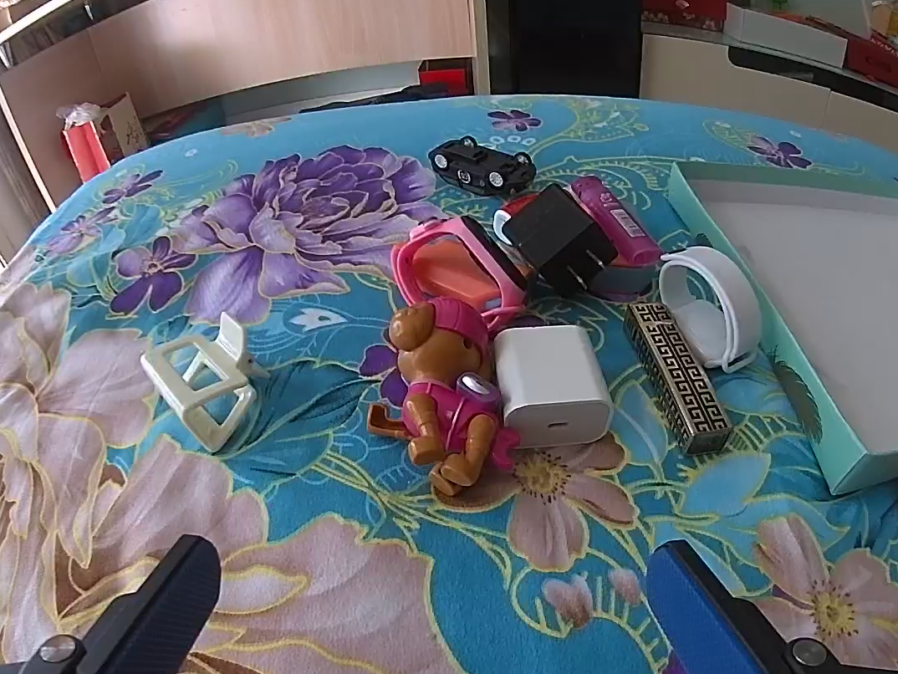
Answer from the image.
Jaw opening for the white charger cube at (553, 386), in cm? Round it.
Close to 4 centimetres.

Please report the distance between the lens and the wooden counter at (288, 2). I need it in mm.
1099 millimetres, roughly.

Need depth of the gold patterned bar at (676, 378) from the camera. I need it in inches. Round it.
About 8 inches from the camera.

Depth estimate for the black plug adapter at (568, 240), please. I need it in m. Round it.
About 0.23 metres.

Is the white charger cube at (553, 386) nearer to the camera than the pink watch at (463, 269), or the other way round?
The white charger cube, I think.

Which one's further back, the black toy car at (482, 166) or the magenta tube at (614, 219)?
the black toy car

